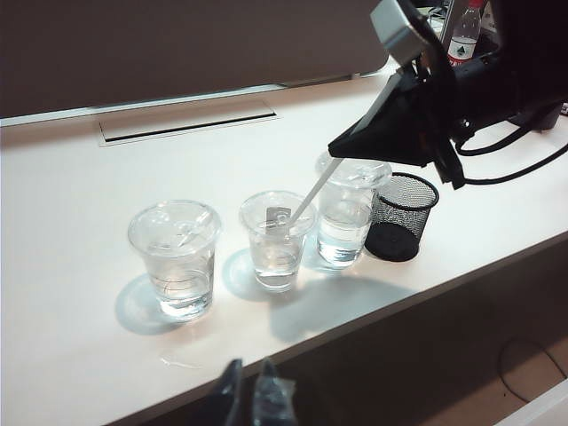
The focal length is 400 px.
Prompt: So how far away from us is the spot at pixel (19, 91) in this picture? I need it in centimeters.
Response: 79.0 centimeters

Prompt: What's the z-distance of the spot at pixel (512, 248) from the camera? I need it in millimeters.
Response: 625 millimeters

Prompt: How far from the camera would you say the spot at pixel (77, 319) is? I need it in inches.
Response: 18.9 inches

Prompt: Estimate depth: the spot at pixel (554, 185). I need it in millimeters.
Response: 777 millimeters

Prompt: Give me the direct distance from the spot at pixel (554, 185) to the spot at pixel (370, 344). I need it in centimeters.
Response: 77.0 centimeters

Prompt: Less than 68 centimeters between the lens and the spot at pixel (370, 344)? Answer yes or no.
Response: no

